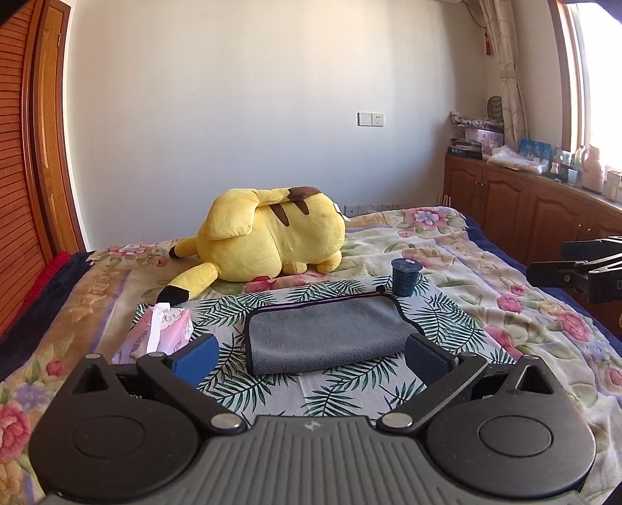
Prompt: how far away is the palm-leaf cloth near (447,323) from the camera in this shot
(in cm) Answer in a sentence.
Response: The range from the camera to the palm-leaf cloth near (447,323) is 50.1 centimetres.

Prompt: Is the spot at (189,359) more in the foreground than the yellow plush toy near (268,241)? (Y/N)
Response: Y

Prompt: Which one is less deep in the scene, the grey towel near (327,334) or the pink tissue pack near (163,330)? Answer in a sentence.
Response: Of the grey towel near (327,334) and the pink tissue pack near (163,330), nearest the camera position is the pink tissue pack.

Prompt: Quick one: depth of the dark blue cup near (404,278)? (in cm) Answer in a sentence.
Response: From the viewpoint of this photo, the dark blue cup near (404,278) is 56.7 centimetres away.

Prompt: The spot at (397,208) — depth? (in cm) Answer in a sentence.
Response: Seen from the camera, the spot at (397,208) lies at a depth of 181.8 centimetres.

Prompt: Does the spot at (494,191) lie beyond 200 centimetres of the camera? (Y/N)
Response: N

